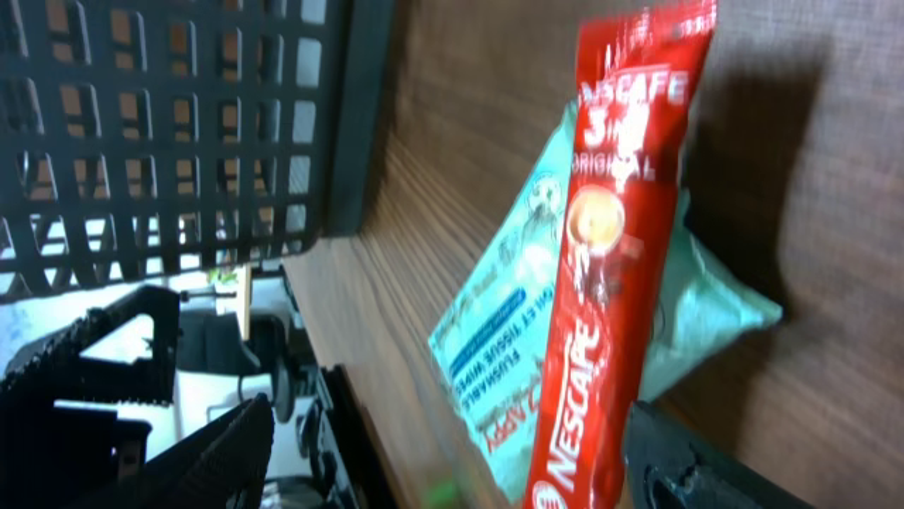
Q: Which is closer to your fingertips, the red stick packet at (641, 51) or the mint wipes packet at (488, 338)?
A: The mint wipes packet sits closer.
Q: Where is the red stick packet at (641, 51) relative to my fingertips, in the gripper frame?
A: Measured from the fingertips in the gripper's own frame, the red stick packet at (641, 51) lies 1.8 inches right, 2.7 inches up and 1.7 inches forward.
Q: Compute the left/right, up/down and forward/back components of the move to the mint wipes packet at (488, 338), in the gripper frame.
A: Go 0.5 inches right, 0.9 inches down and 2.4 inches forward.
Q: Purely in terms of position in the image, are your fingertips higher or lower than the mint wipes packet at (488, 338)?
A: The fingertips are lower in the image.
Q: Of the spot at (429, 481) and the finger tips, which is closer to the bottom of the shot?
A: The spot at (429, 481) is closer to the bottom edge than the finger tips.
